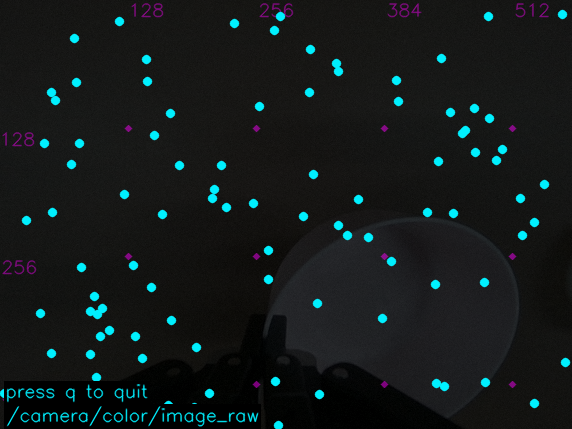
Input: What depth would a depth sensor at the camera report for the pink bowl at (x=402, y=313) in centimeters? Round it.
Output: approx. 19 centimeters
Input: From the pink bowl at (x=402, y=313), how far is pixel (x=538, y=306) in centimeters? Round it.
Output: approx. 23 centimeters
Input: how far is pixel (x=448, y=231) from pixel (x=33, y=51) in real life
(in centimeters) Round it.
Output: approx. 27 centimeters
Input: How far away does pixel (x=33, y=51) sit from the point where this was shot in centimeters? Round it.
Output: approx. 22 centimeters
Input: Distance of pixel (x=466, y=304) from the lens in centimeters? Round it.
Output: approx. 17 centimeters
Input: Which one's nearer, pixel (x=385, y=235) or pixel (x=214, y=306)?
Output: pixel (x=385, y=235)
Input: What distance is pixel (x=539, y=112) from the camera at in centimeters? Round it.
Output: approx. 29 centimeters
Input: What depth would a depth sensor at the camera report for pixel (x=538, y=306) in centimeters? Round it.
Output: approx. 33 centimeters
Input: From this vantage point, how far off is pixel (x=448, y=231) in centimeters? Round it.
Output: approx. 17 centimeters
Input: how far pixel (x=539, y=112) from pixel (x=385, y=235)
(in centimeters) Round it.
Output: approx. 22 centimeters
